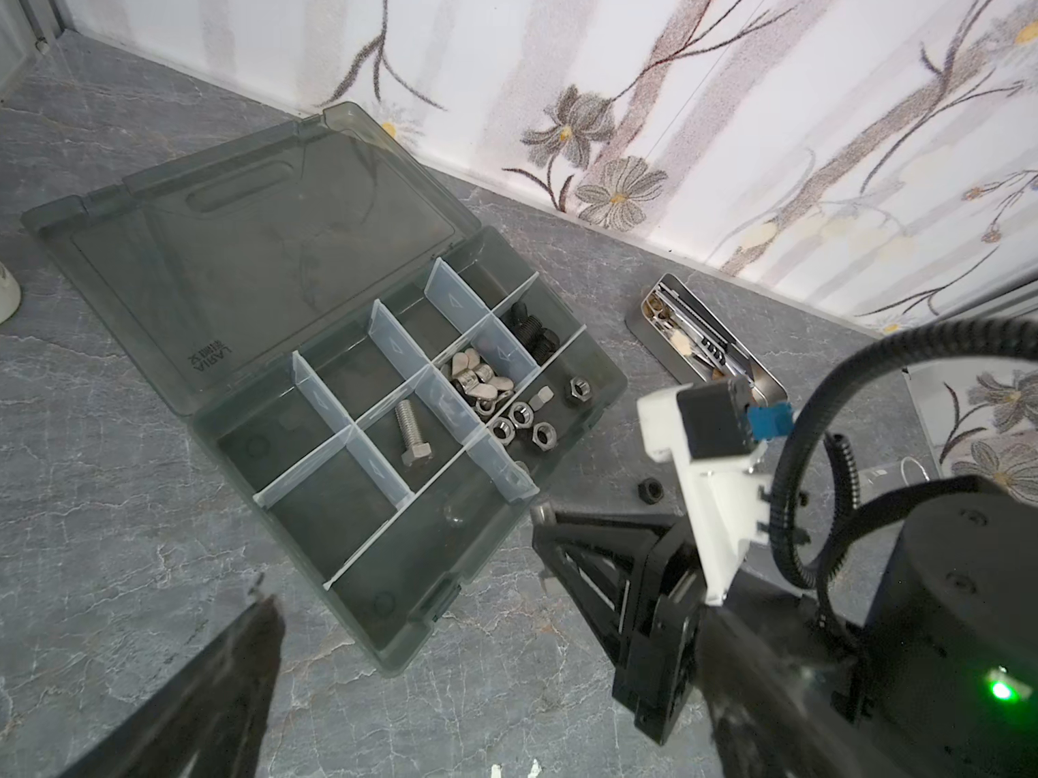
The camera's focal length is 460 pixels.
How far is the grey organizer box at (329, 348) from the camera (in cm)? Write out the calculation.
Physical size ≈ 28.7 cm
Edge pixels: (206, 448), (481, 227)
Apparent size = √((481 − 206)² + (448 − 227)²) = 353 px
Depth = focal length × physical size ÷ apparent size = 460 × 28.7 ÷ 353 = 37.4 cm
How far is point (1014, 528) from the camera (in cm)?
14.0
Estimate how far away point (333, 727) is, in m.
0.292
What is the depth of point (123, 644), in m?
0.272
